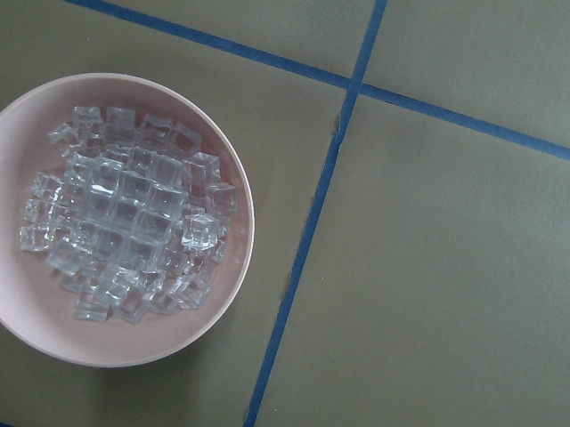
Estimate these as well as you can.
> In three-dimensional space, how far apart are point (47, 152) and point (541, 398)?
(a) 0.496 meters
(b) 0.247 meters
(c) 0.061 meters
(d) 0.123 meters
(a)
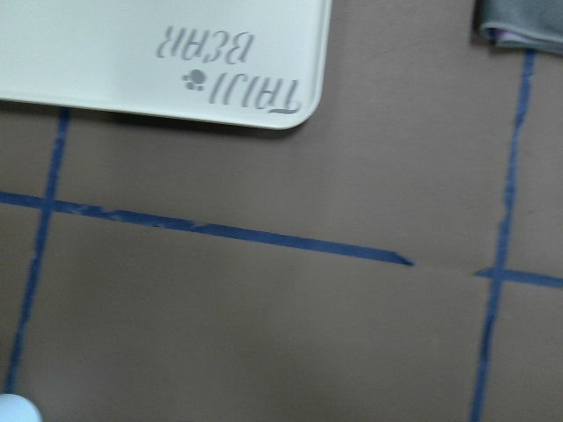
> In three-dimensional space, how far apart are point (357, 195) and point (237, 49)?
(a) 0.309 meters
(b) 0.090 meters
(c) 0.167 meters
(c)
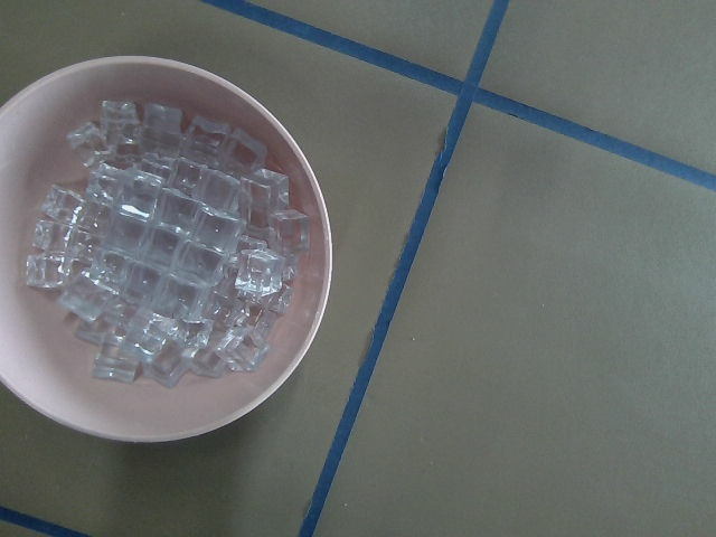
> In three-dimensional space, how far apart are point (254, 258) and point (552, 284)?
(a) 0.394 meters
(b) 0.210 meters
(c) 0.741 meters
(b)
